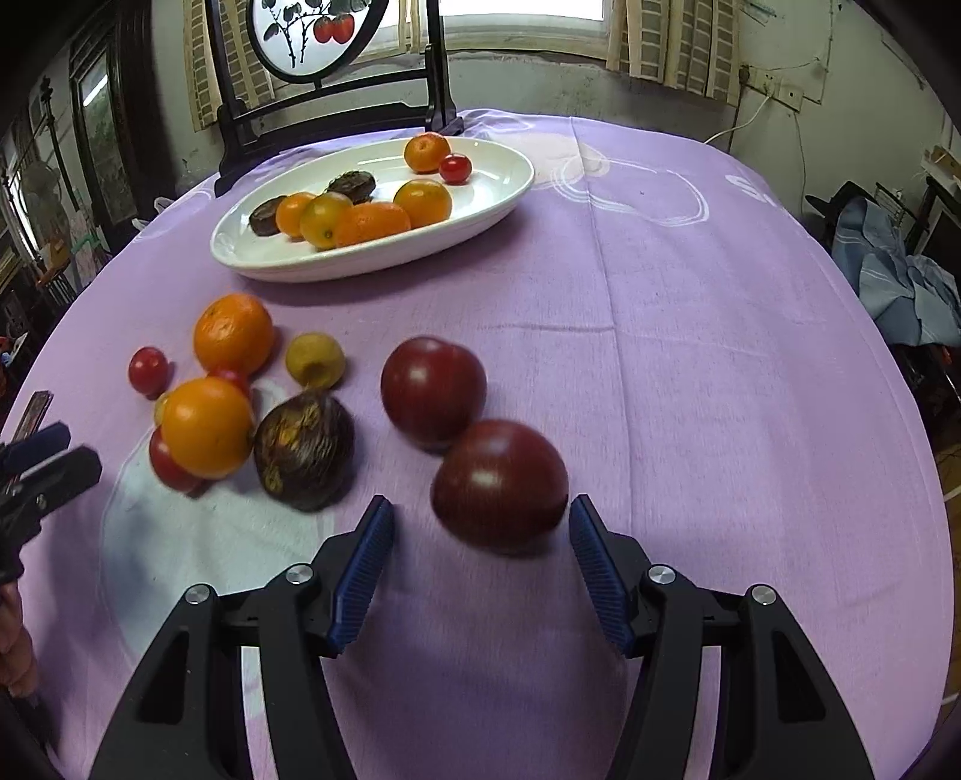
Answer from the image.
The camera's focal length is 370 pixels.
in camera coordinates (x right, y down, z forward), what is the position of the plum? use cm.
0.5, 1.9, 9.7
